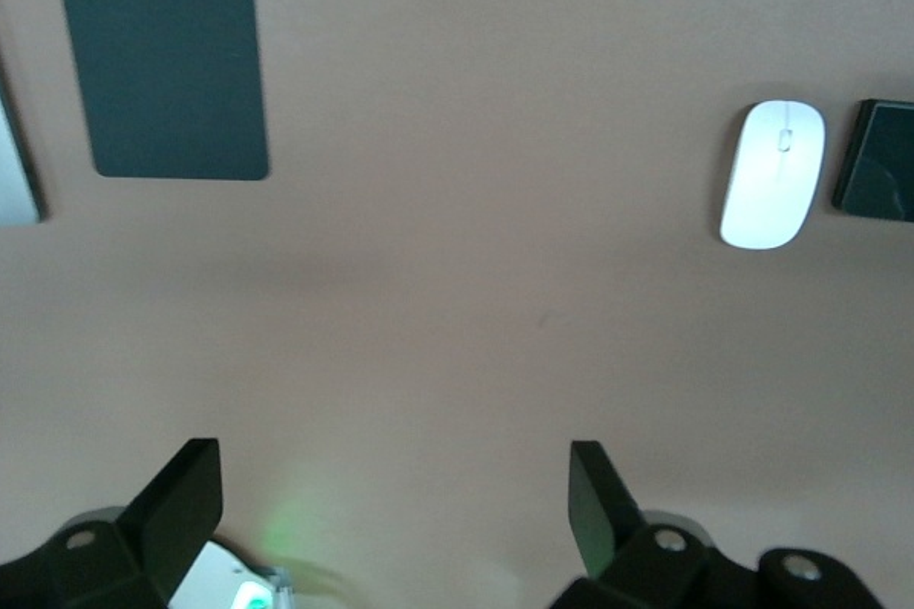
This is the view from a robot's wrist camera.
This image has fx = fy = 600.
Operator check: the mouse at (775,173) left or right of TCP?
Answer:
right
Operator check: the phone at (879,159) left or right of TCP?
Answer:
right
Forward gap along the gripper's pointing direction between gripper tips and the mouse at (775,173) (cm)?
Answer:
26.8 centimetres
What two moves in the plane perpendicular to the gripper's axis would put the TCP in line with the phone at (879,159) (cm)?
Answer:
right 33.2 centimetres, up 10.3 centimetres
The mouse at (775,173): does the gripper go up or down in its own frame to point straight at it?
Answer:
up
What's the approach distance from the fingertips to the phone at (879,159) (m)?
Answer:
0.270 metres
